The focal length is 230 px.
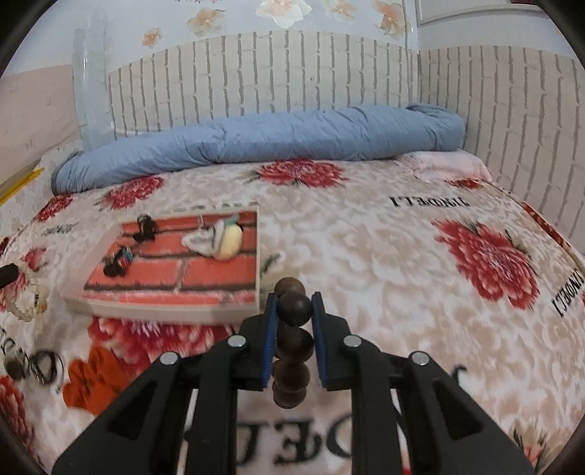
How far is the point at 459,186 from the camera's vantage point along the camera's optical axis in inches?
24.14

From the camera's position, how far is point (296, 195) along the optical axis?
0.496m

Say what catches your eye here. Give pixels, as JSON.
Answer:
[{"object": "orange scrunchie", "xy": [91, 376]}, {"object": "tray", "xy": [254, 257]}, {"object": "black cord bracelet", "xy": [44, 365]}, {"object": "dark wooden bead bracelet", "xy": [293, 344]}]

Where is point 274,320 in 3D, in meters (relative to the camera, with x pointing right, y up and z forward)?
(-0.009, -0.038, 0.099)

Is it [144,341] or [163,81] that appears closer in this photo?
[144,341]

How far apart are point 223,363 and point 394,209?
48.7 cm

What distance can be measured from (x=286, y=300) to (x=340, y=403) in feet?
0.468

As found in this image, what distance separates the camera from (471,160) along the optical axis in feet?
2.157

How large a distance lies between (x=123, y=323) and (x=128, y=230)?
0.838ft

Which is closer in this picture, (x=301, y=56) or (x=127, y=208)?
(x=127, y=208)

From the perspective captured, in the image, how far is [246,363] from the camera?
6.8 cm

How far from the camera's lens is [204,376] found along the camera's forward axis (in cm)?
5.6

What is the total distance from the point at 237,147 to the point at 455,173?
813 mm

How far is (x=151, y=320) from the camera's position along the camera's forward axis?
0.239m

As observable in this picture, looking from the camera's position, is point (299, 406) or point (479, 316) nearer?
point (299, 406)

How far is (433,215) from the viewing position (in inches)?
17.66

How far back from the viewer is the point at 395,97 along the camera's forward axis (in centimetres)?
102.1

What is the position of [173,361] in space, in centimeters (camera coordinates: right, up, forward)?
(-4.1, -4.2, 6.1)
